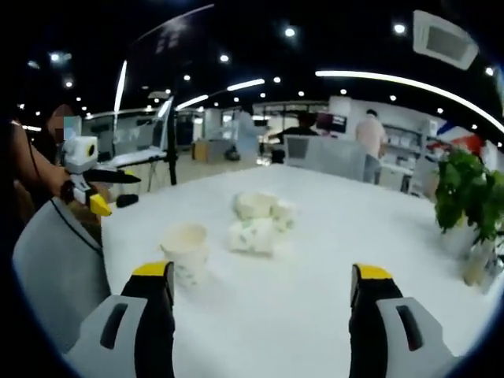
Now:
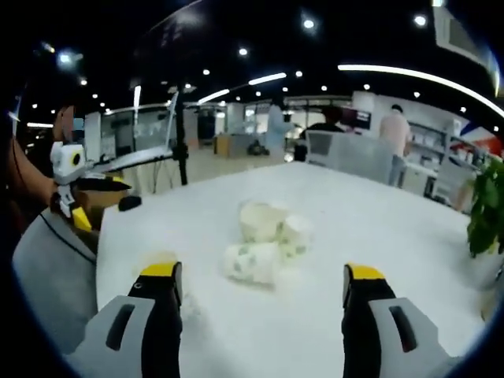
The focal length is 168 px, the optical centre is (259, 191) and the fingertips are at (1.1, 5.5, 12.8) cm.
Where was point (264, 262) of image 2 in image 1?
[263, 235]
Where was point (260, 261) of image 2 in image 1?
[260, 233]
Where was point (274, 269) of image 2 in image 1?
[271, 241]
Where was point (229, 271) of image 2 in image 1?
[234, 244]
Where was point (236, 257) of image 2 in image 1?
[240, 231]
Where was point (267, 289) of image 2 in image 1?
[266, 258]
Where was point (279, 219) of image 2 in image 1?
[271, 203]
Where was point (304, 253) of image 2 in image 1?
[292, 227]
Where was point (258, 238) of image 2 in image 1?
[255, 216]
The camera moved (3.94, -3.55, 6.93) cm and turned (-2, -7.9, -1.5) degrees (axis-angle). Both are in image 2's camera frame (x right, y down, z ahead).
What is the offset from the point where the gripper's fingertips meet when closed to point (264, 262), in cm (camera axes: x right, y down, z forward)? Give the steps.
In image 1: (263, 235)
Lens distortion: too large to triangulate
Depth by eye ≈ 21.5 cm
Right of the camera ≈ 0.7 cm
Down from the camera ≈ 9.7 cm
Offset = (right, down, depth) − fingertips = (0.7, 9.7, 21.5) − (1.1, 5.5, 12.8) = (-0.4, 4.2, 8.7) cm
If I closed now, would that point be between the fingertips? no
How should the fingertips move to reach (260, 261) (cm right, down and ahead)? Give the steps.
In image 1: (260, 233)
Lens distortion: too large to triangulate
Depth by eye ≈ 21.7 cm
Right of the camera ≈ 0.1 cm
Down from the camera ≈ 9.6 cm
Offset = (right, down, depth) − fingertips = (0.1, 9.6, 21.7) − (1.1, 5.5, 12.8) = (-1.0, 4.1, 8.9) cm
If I closed now, would that point be between the fingertips? no
